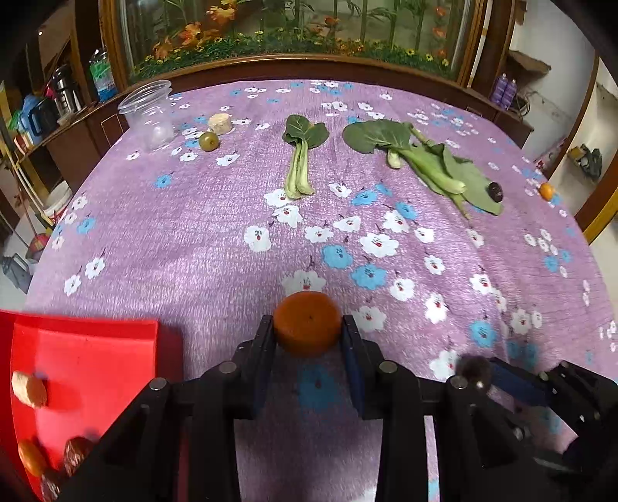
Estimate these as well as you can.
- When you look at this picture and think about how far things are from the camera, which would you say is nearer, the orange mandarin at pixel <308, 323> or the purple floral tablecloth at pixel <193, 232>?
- I'd say the orange mandarin.
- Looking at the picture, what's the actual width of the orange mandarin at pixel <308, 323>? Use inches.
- 1.2 inches
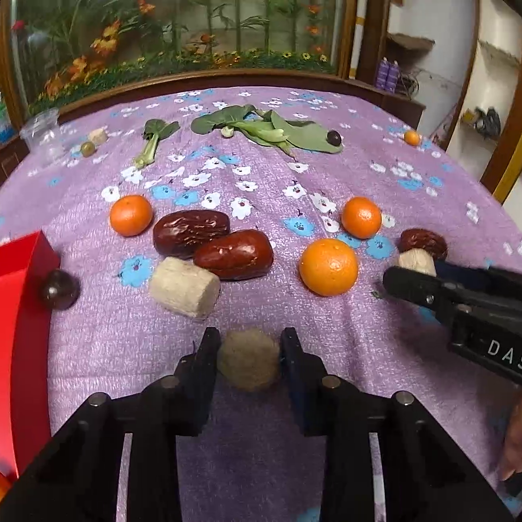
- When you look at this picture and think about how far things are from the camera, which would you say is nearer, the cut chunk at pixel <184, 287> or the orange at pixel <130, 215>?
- I'd say the cut chunk.
